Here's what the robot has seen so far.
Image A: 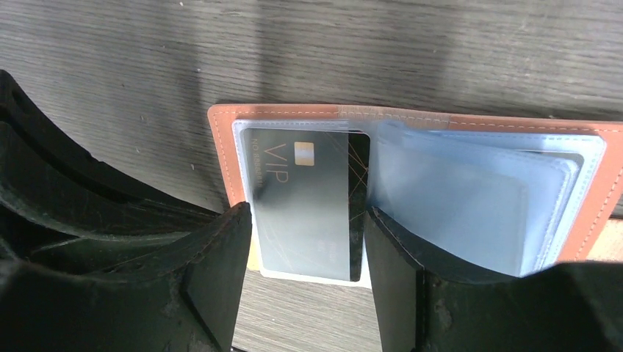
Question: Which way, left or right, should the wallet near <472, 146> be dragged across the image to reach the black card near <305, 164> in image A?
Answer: left

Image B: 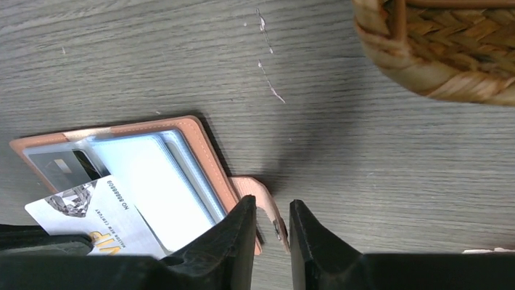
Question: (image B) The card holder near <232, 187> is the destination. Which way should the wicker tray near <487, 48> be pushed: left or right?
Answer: left

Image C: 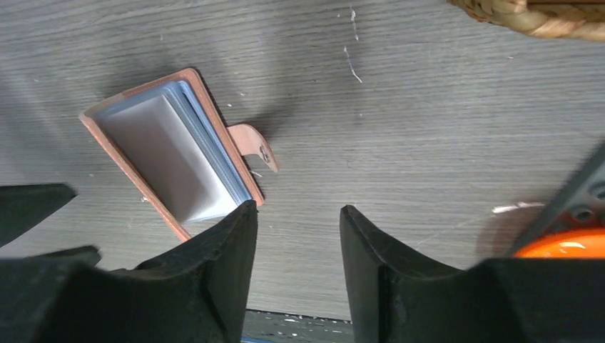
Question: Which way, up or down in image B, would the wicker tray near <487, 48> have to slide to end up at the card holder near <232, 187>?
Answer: down

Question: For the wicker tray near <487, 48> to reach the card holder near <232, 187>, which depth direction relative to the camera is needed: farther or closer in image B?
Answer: farther

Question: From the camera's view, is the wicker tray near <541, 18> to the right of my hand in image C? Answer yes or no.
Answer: Yes

